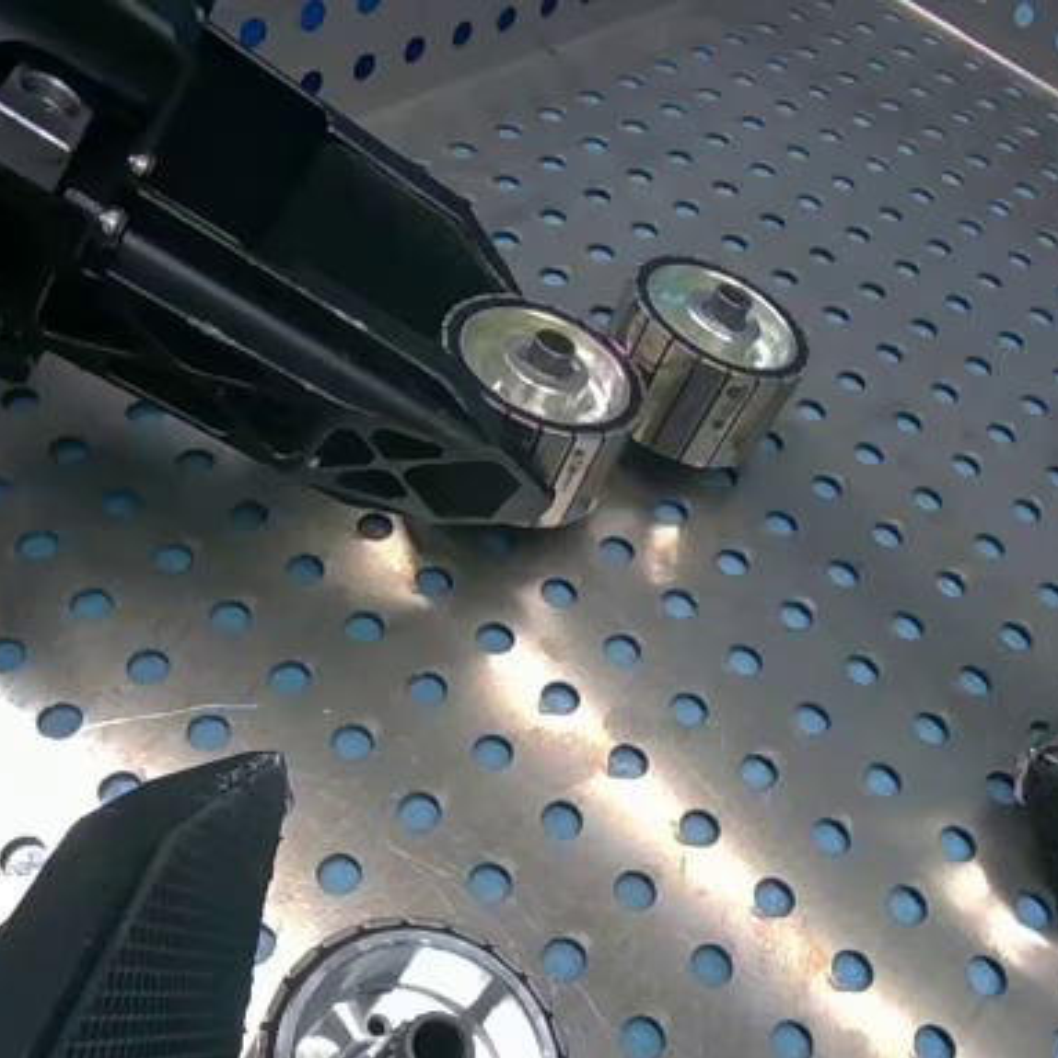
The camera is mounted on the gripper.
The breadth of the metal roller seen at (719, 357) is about 0.035 m.
